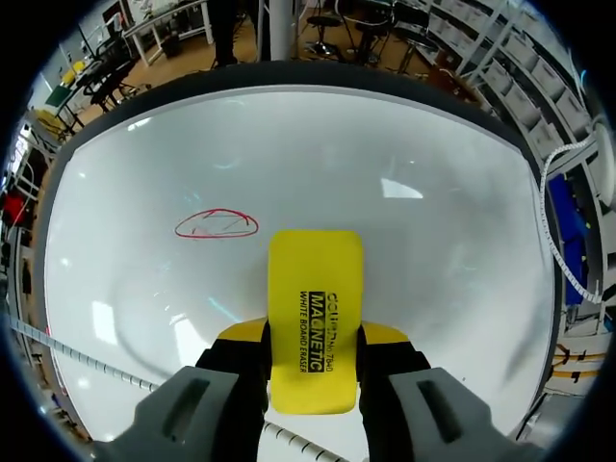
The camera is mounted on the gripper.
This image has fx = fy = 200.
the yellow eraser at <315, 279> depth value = 10.1 cm
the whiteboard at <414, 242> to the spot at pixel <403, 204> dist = 3.0 cm
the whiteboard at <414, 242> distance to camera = 14.0 cm
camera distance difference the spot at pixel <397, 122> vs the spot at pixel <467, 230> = 2.2 cm
